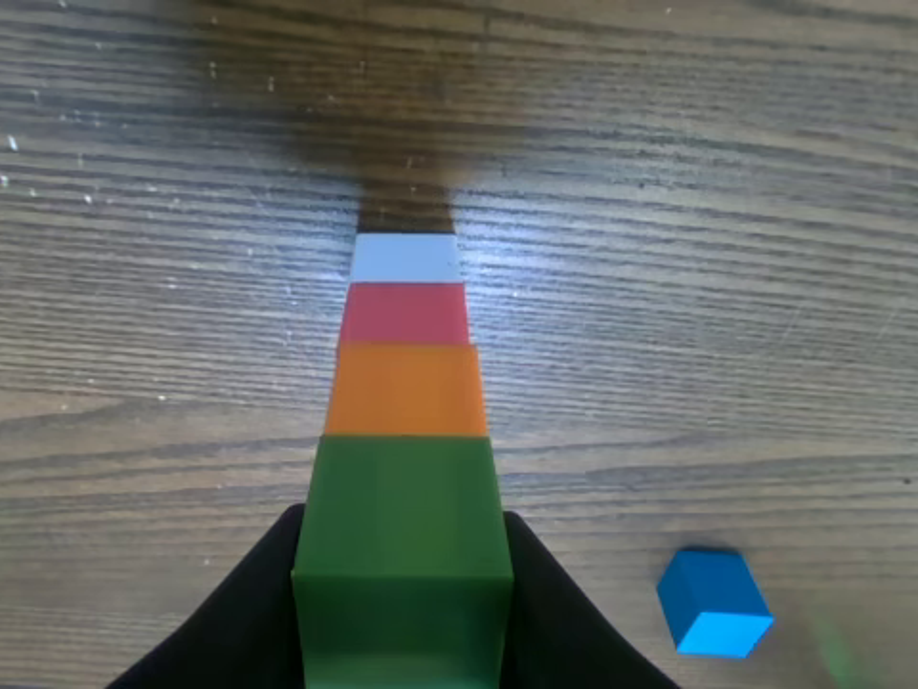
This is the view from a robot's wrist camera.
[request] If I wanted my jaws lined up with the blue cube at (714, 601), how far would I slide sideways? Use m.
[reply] 0.104 metres to the right or so.
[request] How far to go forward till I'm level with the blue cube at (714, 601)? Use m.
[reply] Around 0.071 metres to go.
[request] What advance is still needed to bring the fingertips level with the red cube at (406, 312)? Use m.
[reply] Around 0.044 metres to go.
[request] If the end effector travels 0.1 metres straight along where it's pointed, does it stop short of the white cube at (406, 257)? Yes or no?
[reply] No.
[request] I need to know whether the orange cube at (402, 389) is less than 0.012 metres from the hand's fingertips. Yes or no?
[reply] No.
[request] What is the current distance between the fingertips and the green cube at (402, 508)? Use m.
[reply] The green cube at (402, 508) is 0.014 metres away.
